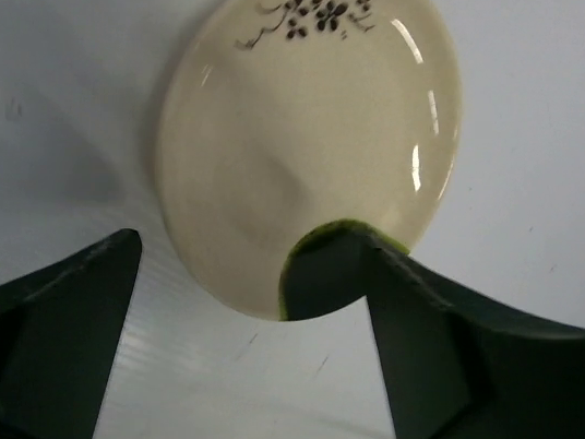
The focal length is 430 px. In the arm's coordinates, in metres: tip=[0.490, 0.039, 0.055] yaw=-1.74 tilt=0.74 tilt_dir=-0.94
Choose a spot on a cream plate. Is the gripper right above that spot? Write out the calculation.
Cream plate: at (312, 111)
Where the gripper would land: (210, 212)
Error right in the image ~ 0.048 m
Error up in the image ~ 0.037 m
Image right, in the arm's axes = (cos(yaw), sin(yaw)) = (cos(-1.74), sin(-1.74)) = (-0.168, -0.986)
Image up, in the arm's axes = (-sin(yaw), cos(yaw)) = (0.986, -0.168)
Move = error right * image right + error up * image up = 0.048 * (-0.168, -0.986) + 0.037 * (0.986, -0.168) = (0.028, -0.054) m
Target = tip + move = (0.490, 0.039) + (0.028, -0.054) = (0.518, -0.015) m
Distance to move = sqrt(0.028**2 + (-0.054)**2) = 0.061 m
Lined up (within 0.02 m)? 0.061 >= 0.02, so no
